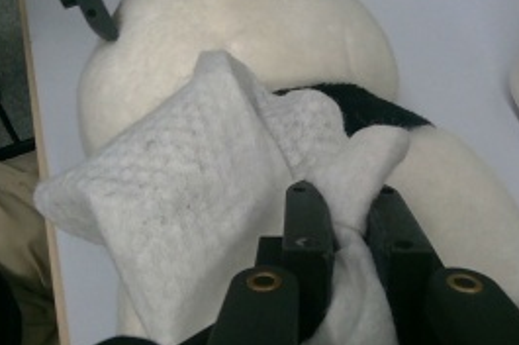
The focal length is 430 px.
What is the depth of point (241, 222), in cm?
12.2
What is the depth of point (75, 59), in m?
0.297
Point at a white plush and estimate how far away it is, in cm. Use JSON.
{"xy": [230, 0], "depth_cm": 17.0}
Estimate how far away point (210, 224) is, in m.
0.118
